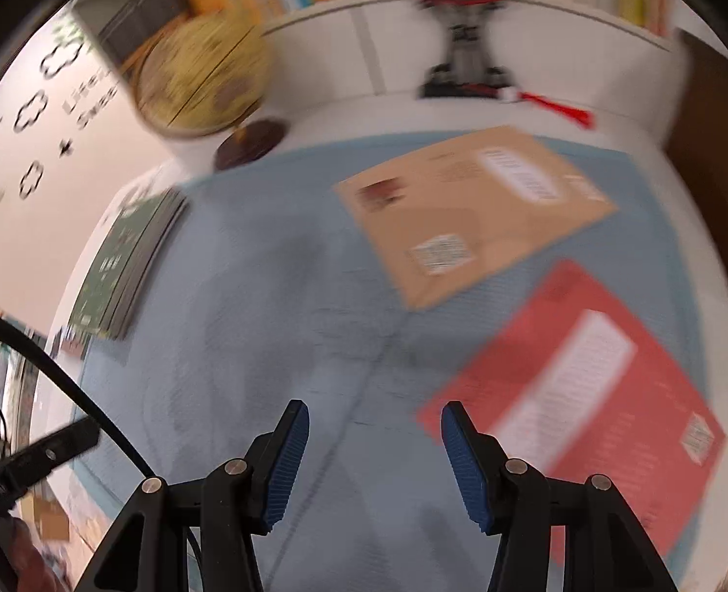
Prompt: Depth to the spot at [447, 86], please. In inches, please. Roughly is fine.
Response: 14 inches

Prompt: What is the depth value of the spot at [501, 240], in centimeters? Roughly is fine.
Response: 22 centimeters

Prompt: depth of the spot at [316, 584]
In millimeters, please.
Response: 130 millimeters

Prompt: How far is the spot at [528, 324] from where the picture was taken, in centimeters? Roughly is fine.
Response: 19 centimeters

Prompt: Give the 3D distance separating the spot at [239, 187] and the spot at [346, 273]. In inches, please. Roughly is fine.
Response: 9 inches

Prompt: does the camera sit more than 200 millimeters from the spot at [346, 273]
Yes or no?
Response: Yes

